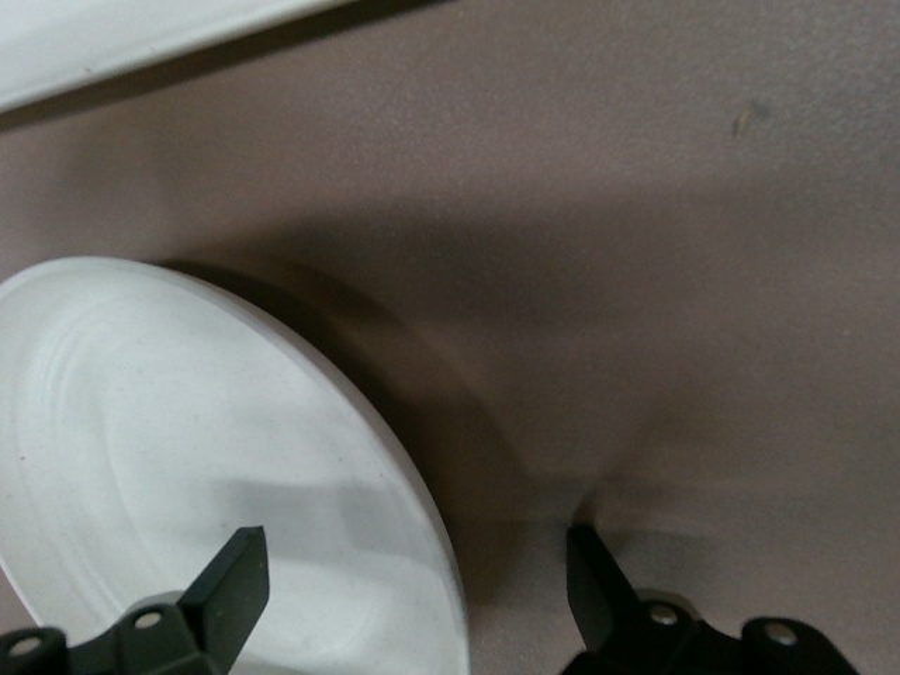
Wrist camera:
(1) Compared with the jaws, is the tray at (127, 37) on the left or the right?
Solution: left
